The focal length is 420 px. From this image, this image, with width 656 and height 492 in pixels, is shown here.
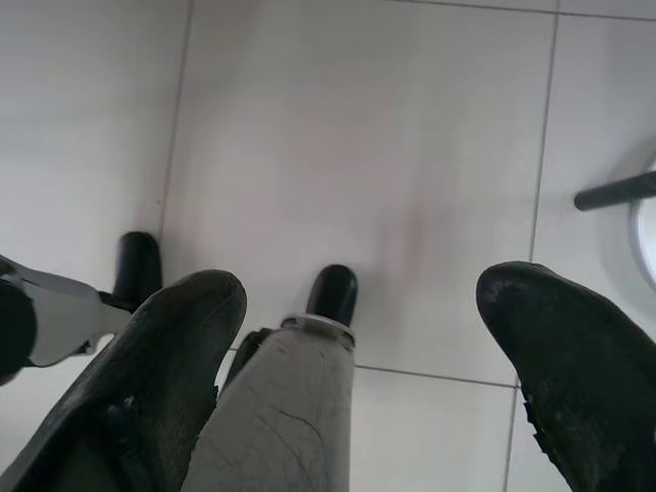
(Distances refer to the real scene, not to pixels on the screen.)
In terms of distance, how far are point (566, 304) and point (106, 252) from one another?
0.66 m

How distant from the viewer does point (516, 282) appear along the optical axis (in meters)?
0.09

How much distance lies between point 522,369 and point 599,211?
1.941 ft

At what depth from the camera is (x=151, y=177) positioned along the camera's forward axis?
24.68 inches

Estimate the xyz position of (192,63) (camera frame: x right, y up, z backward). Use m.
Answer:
(-0.208, 0.274, -0.637)

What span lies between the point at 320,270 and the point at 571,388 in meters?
0.54

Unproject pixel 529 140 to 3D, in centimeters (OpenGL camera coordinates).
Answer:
(28.7, 14.2, -58.6)

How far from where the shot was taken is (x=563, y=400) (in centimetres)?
7.2

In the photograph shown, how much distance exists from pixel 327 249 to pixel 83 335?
32.1 centimetres

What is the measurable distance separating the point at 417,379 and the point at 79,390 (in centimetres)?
57.9

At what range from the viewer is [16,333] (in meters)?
0.33

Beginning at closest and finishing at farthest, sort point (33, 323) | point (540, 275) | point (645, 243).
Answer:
1. point (540, 275)
2. point (33, 323)
3. point (645, 243)

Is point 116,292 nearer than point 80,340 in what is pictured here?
No

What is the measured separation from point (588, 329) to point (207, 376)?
0.07 m

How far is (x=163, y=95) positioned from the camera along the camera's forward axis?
25.14 inches

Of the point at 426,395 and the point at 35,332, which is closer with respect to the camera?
the point at 35,332

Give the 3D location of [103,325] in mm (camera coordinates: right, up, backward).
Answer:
(-252, -95, -464)

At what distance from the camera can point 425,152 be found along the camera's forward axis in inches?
23.49

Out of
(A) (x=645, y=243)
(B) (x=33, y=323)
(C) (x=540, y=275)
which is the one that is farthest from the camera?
(A) (x=645, y=243)

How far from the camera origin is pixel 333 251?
604mm

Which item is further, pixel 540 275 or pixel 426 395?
pixel 426 395

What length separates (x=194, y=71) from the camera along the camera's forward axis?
25.09 inches

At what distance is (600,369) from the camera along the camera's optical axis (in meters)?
0.07
